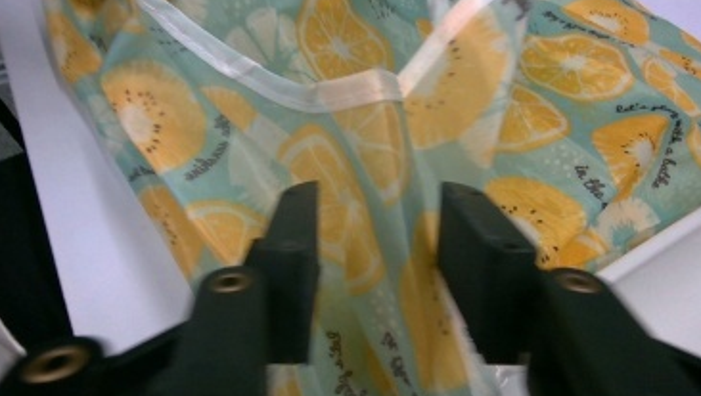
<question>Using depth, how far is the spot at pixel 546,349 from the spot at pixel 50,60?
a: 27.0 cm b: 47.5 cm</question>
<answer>a</answer>
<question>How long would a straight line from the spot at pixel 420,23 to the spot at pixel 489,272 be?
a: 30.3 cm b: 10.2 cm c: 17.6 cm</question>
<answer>c</answer>
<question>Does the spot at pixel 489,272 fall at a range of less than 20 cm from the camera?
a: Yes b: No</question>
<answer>a</answer>
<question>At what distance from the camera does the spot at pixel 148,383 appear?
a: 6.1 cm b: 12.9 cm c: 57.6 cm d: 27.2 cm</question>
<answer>a</answer>
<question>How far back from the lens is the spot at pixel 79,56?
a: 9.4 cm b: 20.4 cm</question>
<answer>b</answer>
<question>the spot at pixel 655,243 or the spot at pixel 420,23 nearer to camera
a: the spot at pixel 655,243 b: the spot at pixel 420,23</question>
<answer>a</answer>
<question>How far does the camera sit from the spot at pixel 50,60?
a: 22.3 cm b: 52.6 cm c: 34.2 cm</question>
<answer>a</answer>
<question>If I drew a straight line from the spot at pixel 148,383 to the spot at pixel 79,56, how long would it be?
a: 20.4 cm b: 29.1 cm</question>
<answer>a</answer>
